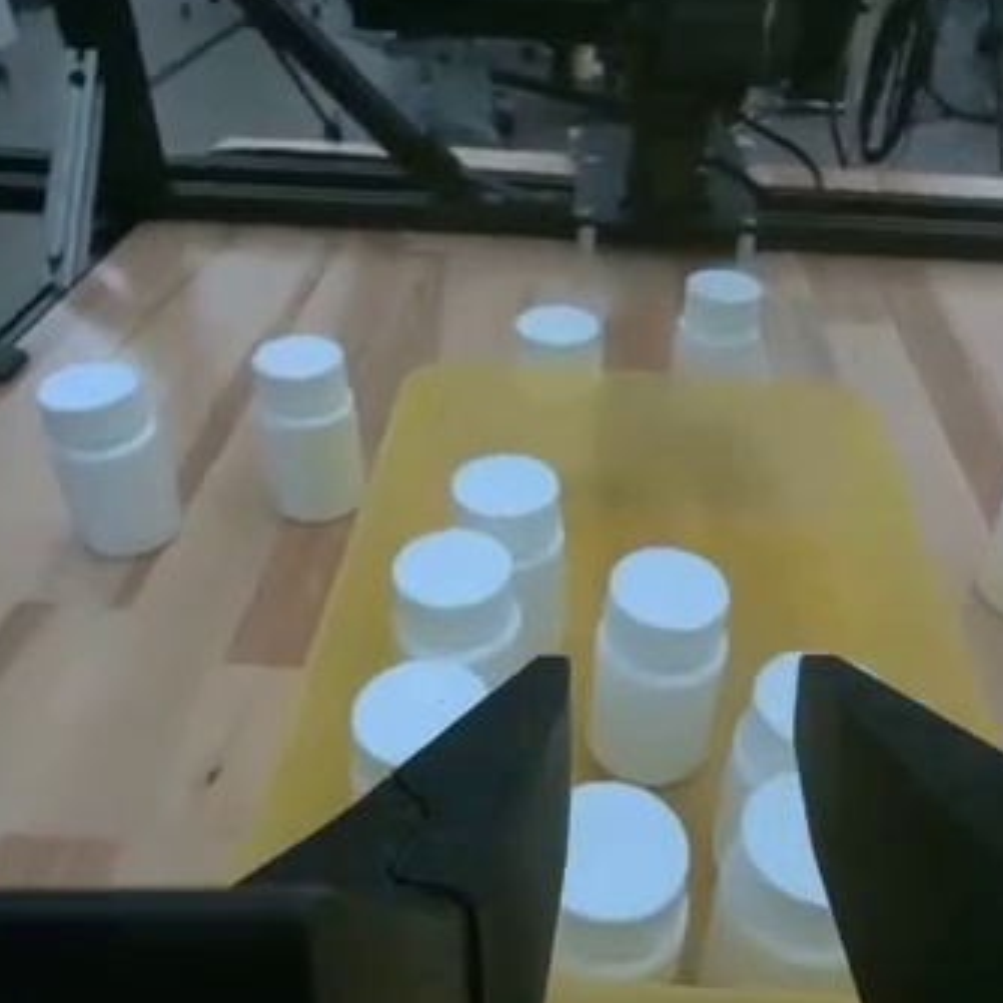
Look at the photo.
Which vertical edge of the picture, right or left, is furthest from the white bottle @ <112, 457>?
right
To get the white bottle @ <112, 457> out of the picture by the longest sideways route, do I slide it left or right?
right
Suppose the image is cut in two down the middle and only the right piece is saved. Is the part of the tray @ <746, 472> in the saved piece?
yes
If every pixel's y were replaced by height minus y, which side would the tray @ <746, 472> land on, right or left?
right
